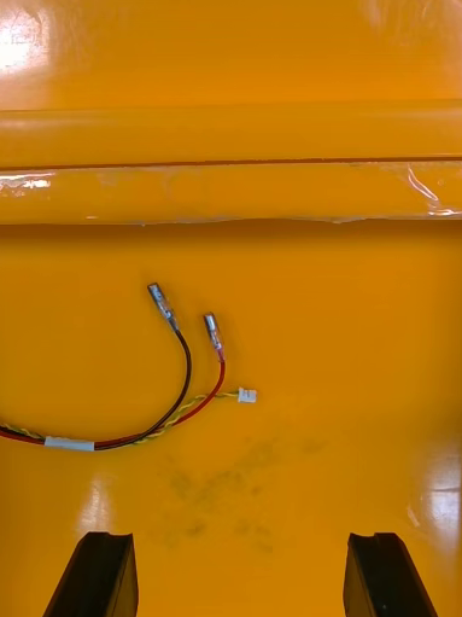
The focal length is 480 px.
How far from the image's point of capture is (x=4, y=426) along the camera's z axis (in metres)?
0.232

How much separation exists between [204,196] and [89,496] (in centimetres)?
17.6

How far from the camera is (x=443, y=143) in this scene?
0.130 metres

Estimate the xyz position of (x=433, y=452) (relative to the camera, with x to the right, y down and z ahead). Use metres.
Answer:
(0.098, 0.070, 0.227)

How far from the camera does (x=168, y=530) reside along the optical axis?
24.4 centimetres

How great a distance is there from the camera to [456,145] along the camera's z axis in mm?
130

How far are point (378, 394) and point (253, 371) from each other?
2.33 inches

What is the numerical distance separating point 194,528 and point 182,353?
0.313ft

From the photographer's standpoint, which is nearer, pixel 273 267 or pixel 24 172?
pixel 24 172

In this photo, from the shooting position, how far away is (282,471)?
0.763 feet

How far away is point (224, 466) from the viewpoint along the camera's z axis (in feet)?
0.764

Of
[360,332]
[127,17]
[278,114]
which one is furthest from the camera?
[360,332]

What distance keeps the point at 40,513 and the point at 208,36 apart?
0.236 m

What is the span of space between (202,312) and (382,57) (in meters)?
0.126

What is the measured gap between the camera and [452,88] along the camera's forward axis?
0.187 metres

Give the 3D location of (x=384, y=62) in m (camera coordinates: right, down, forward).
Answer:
(0.060, -0.096, 0.185)

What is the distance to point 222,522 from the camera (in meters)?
0.241

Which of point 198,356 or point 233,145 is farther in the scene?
point 198,356

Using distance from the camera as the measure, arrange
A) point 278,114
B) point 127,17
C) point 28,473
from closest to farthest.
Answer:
point 278,114 → point 127,17 → point 28,473

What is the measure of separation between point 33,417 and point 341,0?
0.223m

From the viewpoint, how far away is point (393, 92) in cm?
18.8

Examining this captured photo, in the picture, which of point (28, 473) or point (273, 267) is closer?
point (273, 267)

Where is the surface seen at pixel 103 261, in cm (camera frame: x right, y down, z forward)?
(-5.6, -2.0, 20.9)
